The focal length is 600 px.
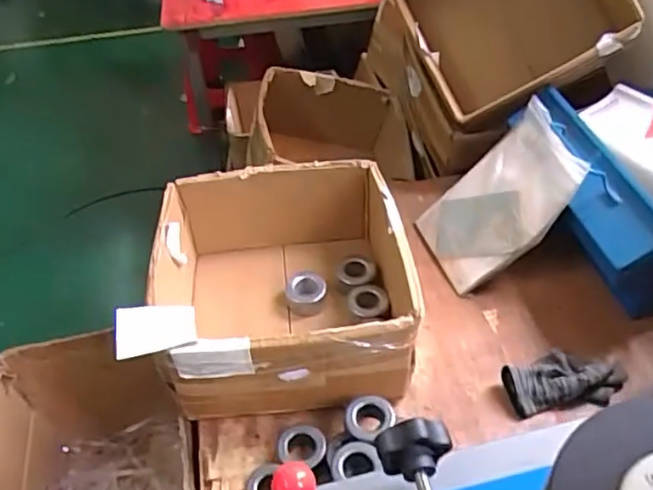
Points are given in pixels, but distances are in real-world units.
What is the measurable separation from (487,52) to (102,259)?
1.449 metres

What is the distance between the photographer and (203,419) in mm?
802

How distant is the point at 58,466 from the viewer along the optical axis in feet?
3.396

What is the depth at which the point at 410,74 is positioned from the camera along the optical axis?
126.9cm

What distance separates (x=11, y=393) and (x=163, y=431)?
27.0cm

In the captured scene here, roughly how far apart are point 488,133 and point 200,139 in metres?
1.718

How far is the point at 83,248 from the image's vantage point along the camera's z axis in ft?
6.968

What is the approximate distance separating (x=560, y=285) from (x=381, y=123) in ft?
2.129

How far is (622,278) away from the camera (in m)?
0.816

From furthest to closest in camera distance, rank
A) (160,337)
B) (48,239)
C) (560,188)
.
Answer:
1. (48,239)
2. (560,188)
3. (160,337)

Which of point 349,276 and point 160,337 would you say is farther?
point 349,276

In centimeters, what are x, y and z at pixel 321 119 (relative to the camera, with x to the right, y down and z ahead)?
(-1.1, -30.0, 144.3)

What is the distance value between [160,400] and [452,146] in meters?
0.687

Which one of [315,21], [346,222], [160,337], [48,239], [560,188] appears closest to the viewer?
[160,337]

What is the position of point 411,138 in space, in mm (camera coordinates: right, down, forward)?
(189, -235, 1339)

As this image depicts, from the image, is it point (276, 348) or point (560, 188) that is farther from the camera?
point (560, 188)

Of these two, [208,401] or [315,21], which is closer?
[208,401]

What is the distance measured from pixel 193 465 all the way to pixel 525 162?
0.645m

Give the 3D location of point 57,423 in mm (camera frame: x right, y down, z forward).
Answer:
(-455, 302, 1023)

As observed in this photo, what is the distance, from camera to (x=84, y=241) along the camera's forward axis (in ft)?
7.047

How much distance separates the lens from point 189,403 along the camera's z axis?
764 mm

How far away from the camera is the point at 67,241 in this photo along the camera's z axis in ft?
7.028
